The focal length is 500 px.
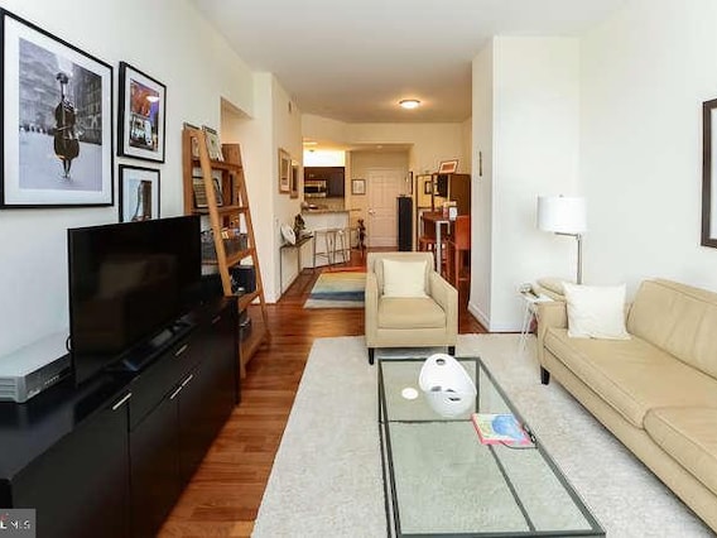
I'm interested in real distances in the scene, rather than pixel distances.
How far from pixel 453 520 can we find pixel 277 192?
5.38 m

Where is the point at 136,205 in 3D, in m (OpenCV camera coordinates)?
(-1.29, -0.37, 2.89)

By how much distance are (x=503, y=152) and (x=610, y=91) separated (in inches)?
39.5

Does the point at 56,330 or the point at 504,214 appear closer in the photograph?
the point at 56,330

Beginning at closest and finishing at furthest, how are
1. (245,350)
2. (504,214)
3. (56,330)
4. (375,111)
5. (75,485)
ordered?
(75,485)
(56,330)
(245,350)
(504,214)
(375,111)

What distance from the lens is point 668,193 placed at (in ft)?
11.3

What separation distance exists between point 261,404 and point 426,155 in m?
7.98

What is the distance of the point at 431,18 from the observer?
419 cm

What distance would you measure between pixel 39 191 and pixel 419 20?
3397 mm

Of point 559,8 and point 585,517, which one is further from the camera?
point 559,8

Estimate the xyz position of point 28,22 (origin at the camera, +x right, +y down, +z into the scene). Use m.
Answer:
(-1.26, -0.94, 1.89)

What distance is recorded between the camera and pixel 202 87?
4.12 meters

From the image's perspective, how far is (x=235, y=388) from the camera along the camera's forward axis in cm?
316

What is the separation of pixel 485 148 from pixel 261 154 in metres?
2.68

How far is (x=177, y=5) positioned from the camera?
3525 mm

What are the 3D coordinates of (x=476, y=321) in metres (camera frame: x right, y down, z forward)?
(1.26, 0.56, 5.38)

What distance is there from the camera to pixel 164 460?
1990 millimetres

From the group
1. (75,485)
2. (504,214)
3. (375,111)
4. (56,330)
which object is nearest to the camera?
(75,485)

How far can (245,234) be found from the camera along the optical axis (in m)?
4.45

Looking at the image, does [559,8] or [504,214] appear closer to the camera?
[559,8]

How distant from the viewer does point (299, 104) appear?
8004mm

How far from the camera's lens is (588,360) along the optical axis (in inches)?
109

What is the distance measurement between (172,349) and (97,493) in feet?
2.43
